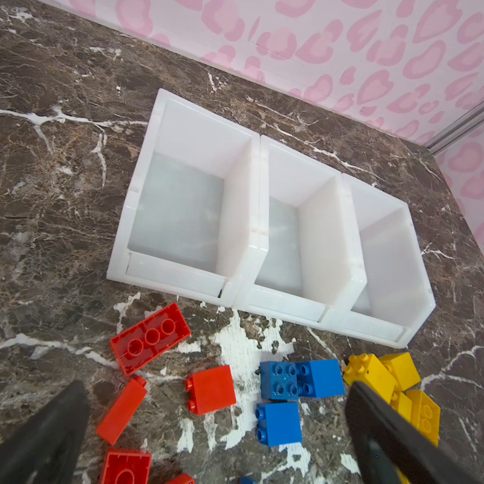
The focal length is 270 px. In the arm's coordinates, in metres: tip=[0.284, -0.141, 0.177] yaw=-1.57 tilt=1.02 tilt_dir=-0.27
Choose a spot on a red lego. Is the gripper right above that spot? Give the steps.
Red lego: pixel (150, 338)
Where the gripper would land: (138, 400)
Error right in the picture ≈ 0.007 m
Error up in the picture ≈ 0.046 m
Picture right, in the arm's axes = (cos(yaw), sin(yaw)) = (cos(-1.57), sin(-1.57)) = (0.001, -1.000)
Picture up, in the arm's axes = (-sin(yaw), cos(yaw)) = (1.000, 0.001)
Move = error right × picture right + error up × picture up = 0.007 × (0.001, -1.000) + 0.046 × (1.000, 0.001) = (0.046, -0.007) m
Goal = tip + move = (0.284, -0.141) + (0.046, -0.007) = (0.330, -0.148) m
Length of the move = √(0.046² + (-0.007)²) = 0.047 m
Lined up (within 0.02 m)? 0.047 ≥ 0.02, so no
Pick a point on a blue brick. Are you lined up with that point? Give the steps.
Blue brick: pixel (279, 430)
Where the gripper would land: (138, 400)
Error right in the picture ≈ 0.135 m
Error up in the picture ≈ -0.024 m
Picture right, in the arm's axes = (cos(yaw), sin(yaw)) = (cos(-1.57), sin(-1.57)) = (0.001, -1.000)
Picture up, in the arm's axes = (-sin(yaw), cos(yaw)) = (1.000, 0.001)
Move = error right × picture right + error up × picture up = 0.135 × (0.001, -1.000) + (-0.024) × (1.000, 0.001) = (-0.024, -0.135) m
Goal = tip + move = (0.284, -0.141) + (-0.024, -0.135) = (0.260, -0.276) m
Length of the move = √((-0.024)² + (-0.135)²) = 0.137 m
Lined up (within 0.02 m)? 0.137 ≥ 0.02, so no
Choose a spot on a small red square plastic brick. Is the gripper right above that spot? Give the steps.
Small red square plastic brick: pixel (209, 384)
Where the gripper would land: (138, 400)
Error right in the picture ≈ 0.064 m
Error up in the picture ≈ 0.012 m
Picture right, in the arm's axes = (cos(yaw), sin(yaw)) = (cos(-1.57), sin(-1.57)) = (0.001, -1.000)
Picture up, in the arm's axes = (-sin(yaw), cos(yaw)) = (1.000, 0.001)
Move = error right × picture right + error up × picture up = 0.064 × (0.001, -1.000) + 0.012 × (1.000, 0.001) = (0.012, -0.064) m
Goal = tip + move = (0.284, -0.141) + (0.012, -0.064) = (0.296, -0.205) m
Length of the move = √(0.012² + (-0.064)²) = 0.065 m
Lined up (within 0.02 m)? 0.065 ≥ 0.02, so no
